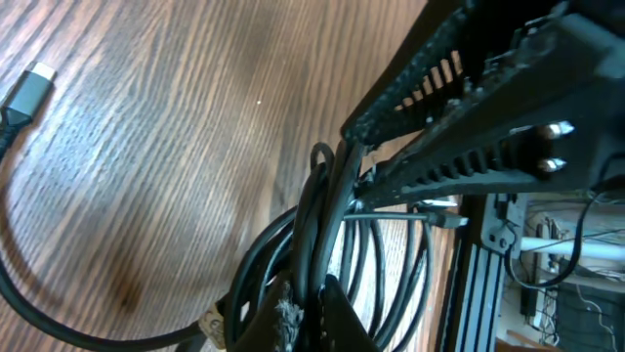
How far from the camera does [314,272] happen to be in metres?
0.086

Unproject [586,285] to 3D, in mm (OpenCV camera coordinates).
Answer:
(1823, 723, 2096)

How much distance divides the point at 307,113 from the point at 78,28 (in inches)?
5.42

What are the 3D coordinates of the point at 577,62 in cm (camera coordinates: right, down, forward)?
(6.2, -2.7, 7.4)

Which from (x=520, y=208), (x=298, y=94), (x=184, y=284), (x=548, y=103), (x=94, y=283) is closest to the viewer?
(x=548, y=103)

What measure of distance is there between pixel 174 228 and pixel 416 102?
0.472 feet

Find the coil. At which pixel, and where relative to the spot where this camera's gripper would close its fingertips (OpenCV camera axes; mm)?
(322, 243), offset (4, -15, -7)

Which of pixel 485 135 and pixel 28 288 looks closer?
pixel 485 135

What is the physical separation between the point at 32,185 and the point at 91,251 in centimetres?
4.1

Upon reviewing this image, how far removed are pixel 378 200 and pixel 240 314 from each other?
0.064 meters

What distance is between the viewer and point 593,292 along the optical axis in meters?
2.214

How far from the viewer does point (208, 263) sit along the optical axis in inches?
7.39

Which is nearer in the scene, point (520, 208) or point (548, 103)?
point (548, 103)

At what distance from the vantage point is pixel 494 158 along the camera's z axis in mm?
114

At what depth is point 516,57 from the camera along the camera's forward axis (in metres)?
0.085

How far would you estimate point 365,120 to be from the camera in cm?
13.2

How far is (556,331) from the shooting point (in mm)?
2206

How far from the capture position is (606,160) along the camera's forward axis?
0.097 meters

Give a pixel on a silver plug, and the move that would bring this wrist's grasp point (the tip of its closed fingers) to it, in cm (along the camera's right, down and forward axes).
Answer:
(27, 93), offset (-13.2, -7.2, 5.1)
